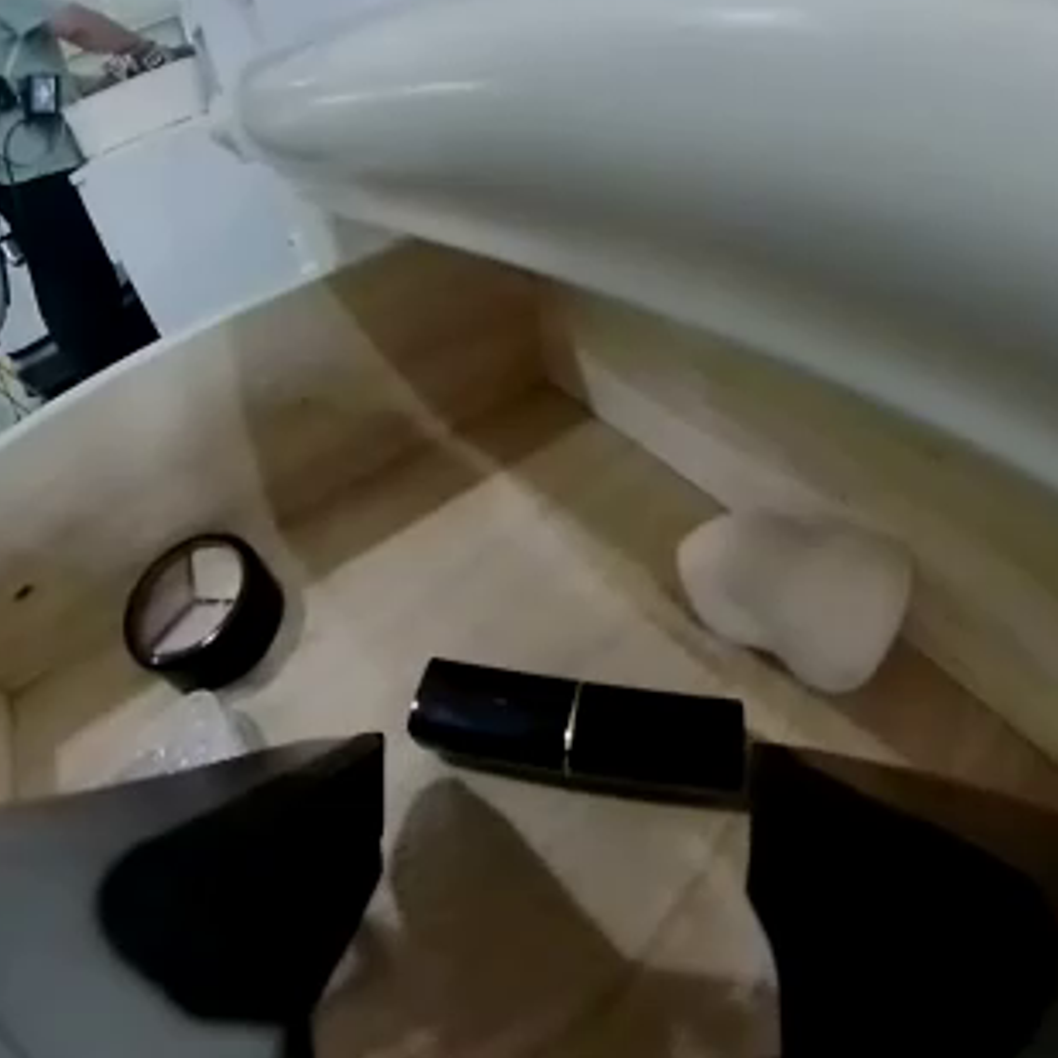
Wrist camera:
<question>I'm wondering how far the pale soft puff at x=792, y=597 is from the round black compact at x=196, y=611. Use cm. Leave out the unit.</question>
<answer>16.7</answer>
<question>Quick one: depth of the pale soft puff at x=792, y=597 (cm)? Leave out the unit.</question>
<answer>11.5</answer>
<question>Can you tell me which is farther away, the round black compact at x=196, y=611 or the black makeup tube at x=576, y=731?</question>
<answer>round black compact</answer>
